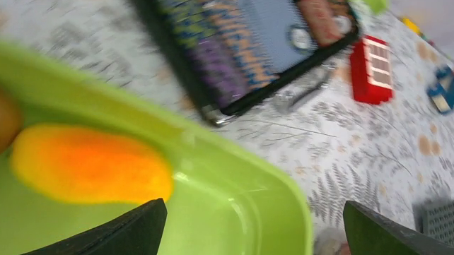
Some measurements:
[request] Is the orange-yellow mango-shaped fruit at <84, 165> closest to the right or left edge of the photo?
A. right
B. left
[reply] B.
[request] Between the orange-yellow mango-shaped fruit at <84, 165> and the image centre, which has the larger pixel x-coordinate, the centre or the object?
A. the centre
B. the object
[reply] A.
